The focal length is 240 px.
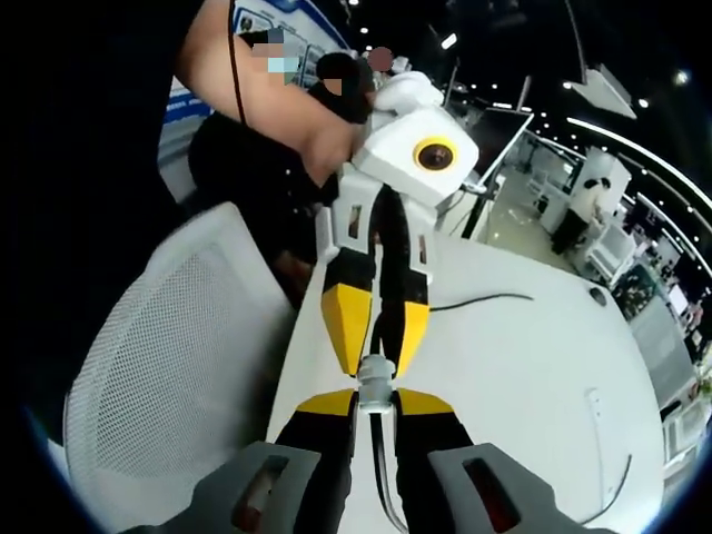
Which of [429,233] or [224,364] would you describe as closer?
[429,233]

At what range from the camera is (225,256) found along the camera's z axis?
0.836ft

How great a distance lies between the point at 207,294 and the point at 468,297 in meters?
0.429

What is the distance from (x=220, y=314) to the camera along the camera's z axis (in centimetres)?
24.8

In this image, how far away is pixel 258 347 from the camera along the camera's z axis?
0.957ft

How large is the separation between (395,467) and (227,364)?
23.2cm

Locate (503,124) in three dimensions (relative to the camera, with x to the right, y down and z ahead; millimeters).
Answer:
(348, -391, 434)

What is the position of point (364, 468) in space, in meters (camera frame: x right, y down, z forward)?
(-0.003, 0.205, 0.189)

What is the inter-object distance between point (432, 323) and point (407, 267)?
0.778 feet

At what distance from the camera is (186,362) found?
185 mm

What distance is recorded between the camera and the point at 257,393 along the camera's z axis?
255 mm

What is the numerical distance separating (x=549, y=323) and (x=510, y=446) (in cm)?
32.1

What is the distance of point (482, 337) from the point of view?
1.164 feet

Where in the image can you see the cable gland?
(375, 377)

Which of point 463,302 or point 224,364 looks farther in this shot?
point 463,302

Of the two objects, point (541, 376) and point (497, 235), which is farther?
point (497, 235)

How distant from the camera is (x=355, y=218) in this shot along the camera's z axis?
0.145m

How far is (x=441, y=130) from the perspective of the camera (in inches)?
4.30
